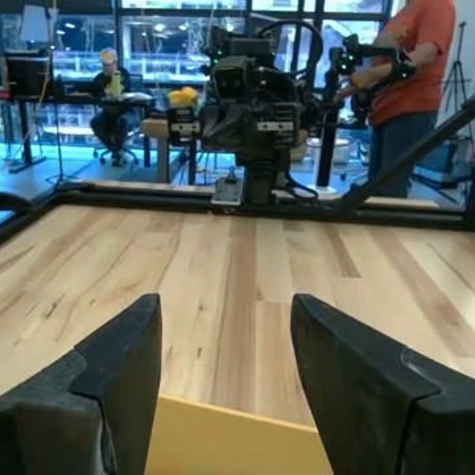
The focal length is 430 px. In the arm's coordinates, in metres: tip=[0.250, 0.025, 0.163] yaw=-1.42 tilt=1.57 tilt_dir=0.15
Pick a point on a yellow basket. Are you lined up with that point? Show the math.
Yellow basket: at (223, 436)
Going straight down, the gripper lands: below the image
Error right in the image ≈ 0.011 m
Error up in the image ≈ 0.072 m
Image right, in the arm's axes = (cos(yaw), sin(yaw)) = (cos(-1.42), sin(-1.42)) = (0.150, -0.989)
Image up, in the arm's axes = (-sin(yaw), cos(yaw)) = (0.989, 0.150)
Move = error right × image right + error up × image up = 0.011 × (0.150, -0.989) + 0.072 × (0.989, 0.150) = (0.073, 0.000) m
New position = tip + move = (0.250, 0.025) + (0.073, 0.000) = (0.323, 0.025) m
Length of the move = √(0.073² + 0.000²) = 0.073 m
Lined up (within 0.02 m)? 0.073 ≥ 0.02, so no
